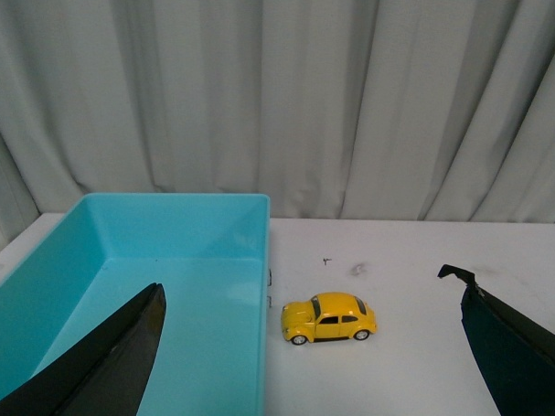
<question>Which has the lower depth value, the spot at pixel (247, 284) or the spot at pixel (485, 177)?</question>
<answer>spot at pixel (247, 284)</answer>
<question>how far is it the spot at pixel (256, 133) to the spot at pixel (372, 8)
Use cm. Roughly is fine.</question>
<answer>21</answer>
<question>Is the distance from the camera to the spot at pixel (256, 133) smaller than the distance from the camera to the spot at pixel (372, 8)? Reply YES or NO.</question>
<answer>NO.</answer>
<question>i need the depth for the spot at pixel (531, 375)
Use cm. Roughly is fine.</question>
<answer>8</answer>
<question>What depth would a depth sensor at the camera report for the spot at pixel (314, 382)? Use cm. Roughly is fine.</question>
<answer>36</answer>
